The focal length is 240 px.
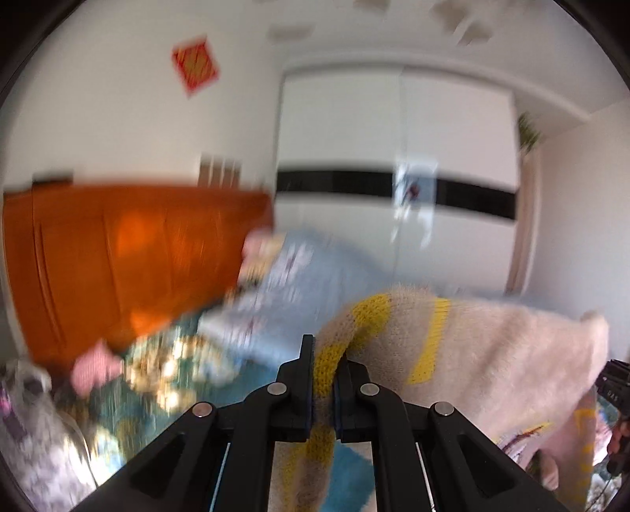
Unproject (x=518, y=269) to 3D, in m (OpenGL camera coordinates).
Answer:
(1.629, 0.063, -1.468)

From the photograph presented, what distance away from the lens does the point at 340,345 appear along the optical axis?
0.319ft

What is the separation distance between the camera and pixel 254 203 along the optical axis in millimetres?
1453

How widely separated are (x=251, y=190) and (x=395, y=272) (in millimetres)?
1186

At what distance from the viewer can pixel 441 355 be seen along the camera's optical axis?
4.99 inches

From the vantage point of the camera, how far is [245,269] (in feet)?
4.465

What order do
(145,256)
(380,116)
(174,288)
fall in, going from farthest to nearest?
(380,116), (174,288), (145,256)

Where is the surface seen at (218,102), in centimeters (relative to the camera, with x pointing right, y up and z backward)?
(-59.3, 104.3, -107.9)

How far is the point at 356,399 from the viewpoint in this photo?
0.247 feet

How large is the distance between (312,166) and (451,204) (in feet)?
3.641

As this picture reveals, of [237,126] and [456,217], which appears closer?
[237,126]

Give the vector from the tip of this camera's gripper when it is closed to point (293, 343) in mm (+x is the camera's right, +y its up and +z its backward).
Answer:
(-79, -180, -632)

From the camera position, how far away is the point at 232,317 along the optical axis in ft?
2.871

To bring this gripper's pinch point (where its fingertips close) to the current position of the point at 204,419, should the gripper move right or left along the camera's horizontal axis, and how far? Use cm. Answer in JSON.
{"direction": "left", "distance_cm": 3.5}

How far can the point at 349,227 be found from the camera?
1819 millimetres

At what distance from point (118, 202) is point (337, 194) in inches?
59.13

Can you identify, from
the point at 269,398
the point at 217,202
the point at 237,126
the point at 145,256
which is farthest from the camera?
the point at 237,126

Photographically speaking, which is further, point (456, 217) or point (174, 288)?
point (456, 217)

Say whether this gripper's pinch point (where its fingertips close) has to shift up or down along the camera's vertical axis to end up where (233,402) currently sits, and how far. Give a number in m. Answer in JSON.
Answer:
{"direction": "down", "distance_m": 0.301}

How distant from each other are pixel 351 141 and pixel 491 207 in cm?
120.2

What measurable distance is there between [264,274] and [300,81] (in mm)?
1734

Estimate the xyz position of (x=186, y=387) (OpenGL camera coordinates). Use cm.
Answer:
(-38.4, -32.1, -57.7)

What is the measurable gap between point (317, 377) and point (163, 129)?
49.29 inches

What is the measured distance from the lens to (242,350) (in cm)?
78.0

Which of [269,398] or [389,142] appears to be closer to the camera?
[269,398]

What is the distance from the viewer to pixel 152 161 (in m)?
0.802

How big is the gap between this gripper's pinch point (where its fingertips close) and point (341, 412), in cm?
6.0
